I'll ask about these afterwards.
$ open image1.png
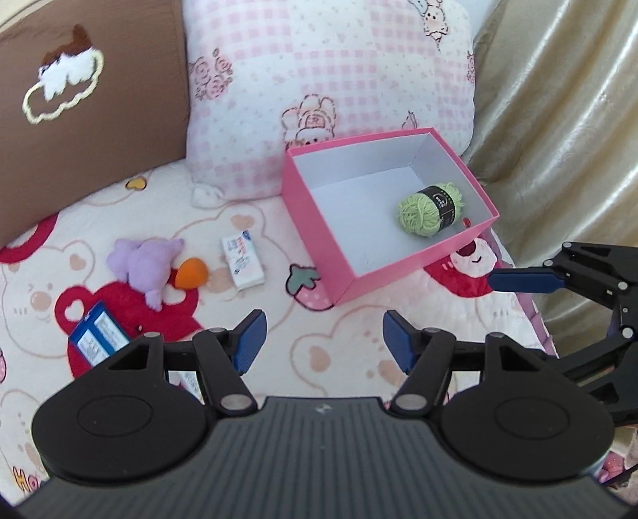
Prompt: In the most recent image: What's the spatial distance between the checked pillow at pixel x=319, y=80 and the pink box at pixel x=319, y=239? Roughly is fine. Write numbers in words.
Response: Twenty-six centimetres.

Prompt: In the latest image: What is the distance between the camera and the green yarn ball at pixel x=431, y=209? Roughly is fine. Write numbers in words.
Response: Forty-four centimetres.

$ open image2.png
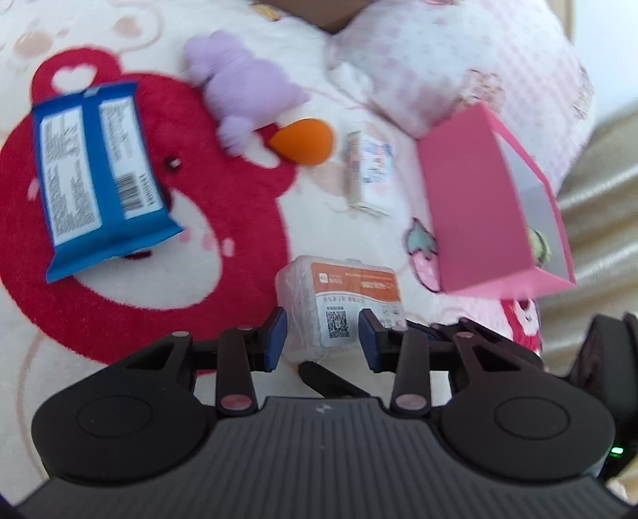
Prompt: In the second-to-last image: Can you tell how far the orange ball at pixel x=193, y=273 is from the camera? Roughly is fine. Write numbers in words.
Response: Thirty-eight centimetres.

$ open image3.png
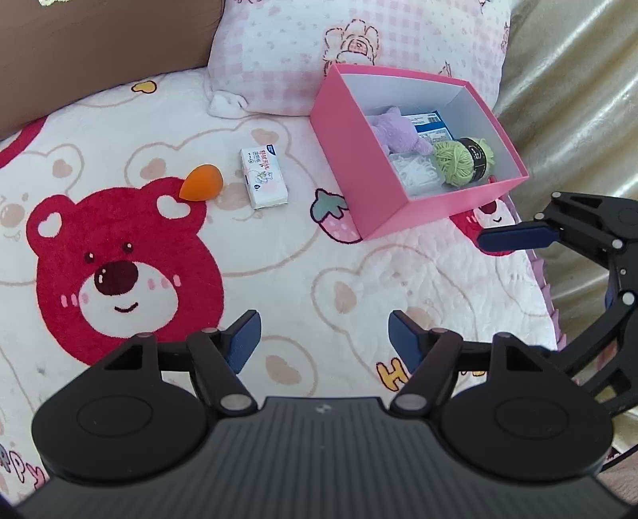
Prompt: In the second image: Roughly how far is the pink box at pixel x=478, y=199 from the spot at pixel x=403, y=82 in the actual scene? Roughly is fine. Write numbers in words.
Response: Sixteen centimetres.

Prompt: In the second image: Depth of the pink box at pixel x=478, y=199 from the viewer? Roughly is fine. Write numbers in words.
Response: Twenty-eight centimetres.

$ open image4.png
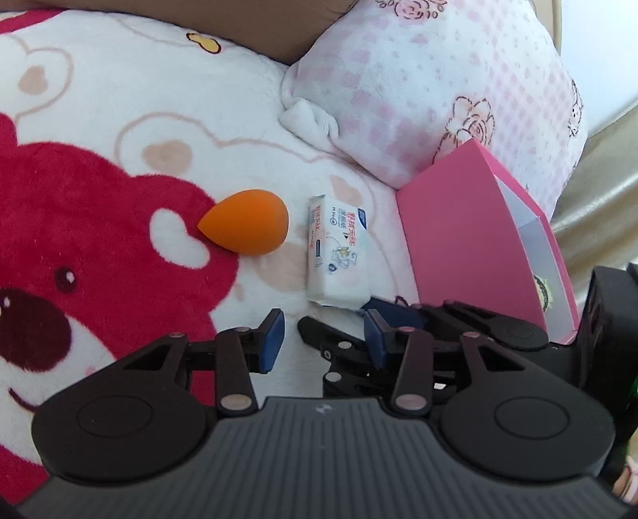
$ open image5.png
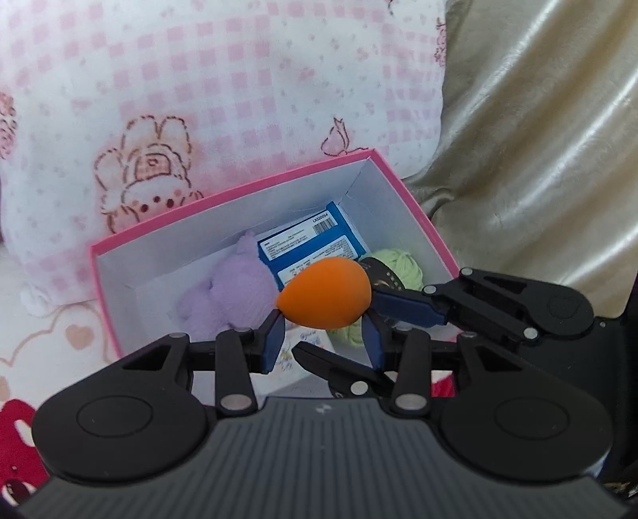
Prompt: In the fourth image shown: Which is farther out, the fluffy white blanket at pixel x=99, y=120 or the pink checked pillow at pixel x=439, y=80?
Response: The pink checked pillow.

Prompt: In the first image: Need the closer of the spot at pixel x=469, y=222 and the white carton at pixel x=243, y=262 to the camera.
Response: The white carton at pixel x=243, y=262.

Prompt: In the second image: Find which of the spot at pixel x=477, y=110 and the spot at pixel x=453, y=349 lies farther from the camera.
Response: The spot at pixel x=477, y=110.

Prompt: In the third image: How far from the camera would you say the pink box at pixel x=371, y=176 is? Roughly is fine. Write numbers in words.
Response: Thirty-two centimetres.

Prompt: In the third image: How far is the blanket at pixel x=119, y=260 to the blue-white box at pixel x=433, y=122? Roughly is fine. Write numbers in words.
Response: Fifty-two centimetres.

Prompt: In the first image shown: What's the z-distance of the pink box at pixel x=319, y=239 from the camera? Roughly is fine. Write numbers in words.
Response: Thirty-nine centimetres.

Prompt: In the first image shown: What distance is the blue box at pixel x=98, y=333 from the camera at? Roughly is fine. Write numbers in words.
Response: Thirty-one centimetres.

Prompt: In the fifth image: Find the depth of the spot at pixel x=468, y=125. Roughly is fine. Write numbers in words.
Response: Fifty-seven centimetres.

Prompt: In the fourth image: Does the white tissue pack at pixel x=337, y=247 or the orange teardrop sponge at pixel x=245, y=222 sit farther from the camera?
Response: The white tissue pack.

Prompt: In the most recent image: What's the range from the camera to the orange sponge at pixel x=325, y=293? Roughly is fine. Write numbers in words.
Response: Fourteen centimetres.

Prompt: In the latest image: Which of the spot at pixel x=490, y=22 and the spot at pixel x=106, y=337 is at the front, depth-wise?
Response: The spot at pixel x=106, y=337.

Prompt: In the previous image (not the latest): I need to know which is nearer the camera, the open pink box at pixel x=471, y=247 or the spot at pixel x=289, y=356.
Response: The spot at pixel x=289, y=356.

